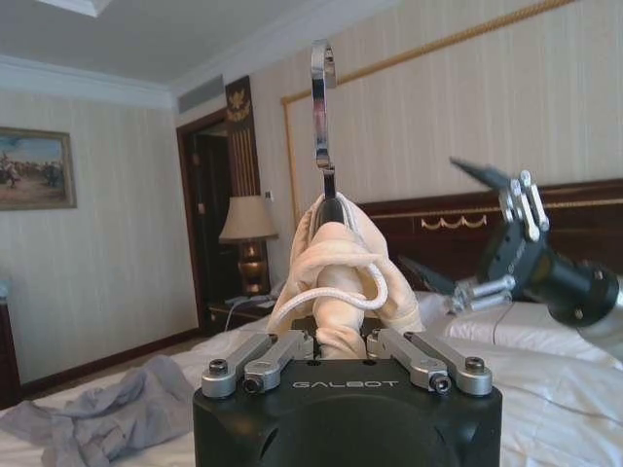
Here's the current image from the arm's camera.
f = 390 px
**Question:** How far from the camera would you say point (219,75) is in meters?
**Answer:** about 3.18 metres

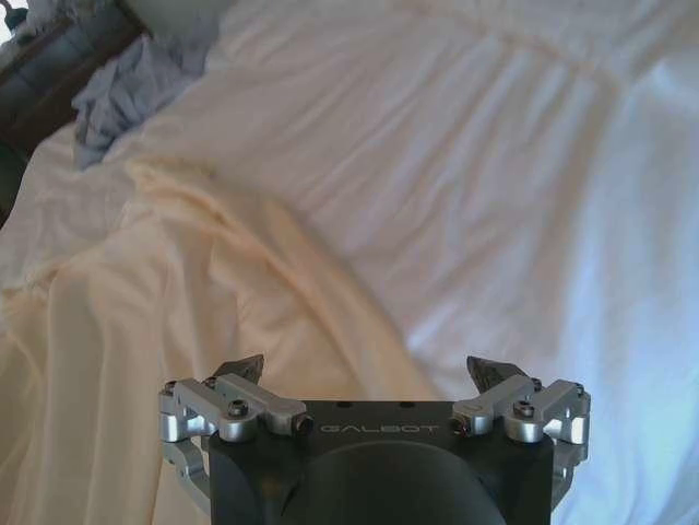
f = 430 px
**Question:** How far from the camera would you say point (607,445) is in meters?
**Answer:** about 0.26 metres

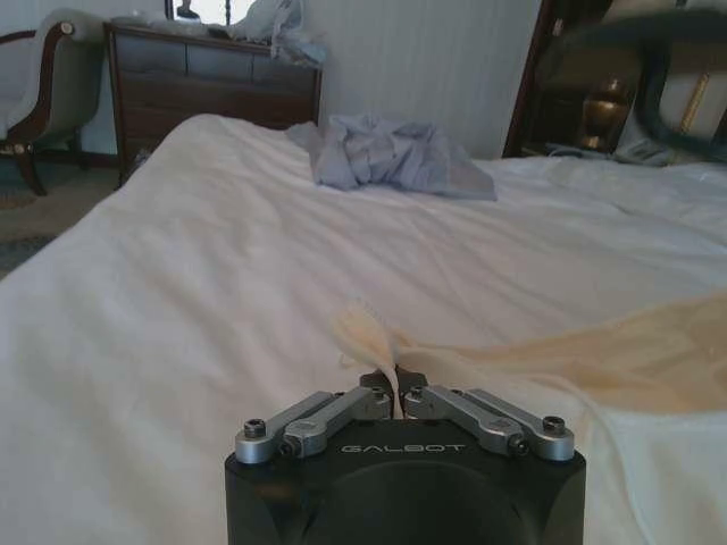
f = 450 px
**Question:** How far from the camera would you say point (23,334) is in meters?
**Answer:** about 0.30 metres

